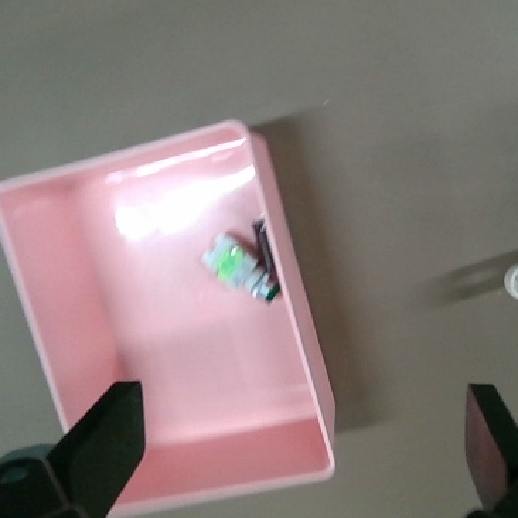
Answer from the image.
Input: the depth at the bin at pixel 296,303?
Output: around 50.4cm
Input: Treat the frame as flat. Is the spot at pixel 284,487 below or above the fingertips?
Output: below
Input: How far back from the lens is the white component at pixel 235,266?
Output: around 56.7cm
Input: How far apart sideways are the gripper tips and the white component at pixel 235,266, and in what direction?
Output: left by 9.8cm
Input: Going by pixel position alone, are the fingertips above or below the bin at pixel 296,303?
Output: below
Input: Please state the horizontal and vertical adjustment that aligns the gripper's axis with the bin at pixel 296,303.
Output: left by 3.0cm, down by 5.5cm
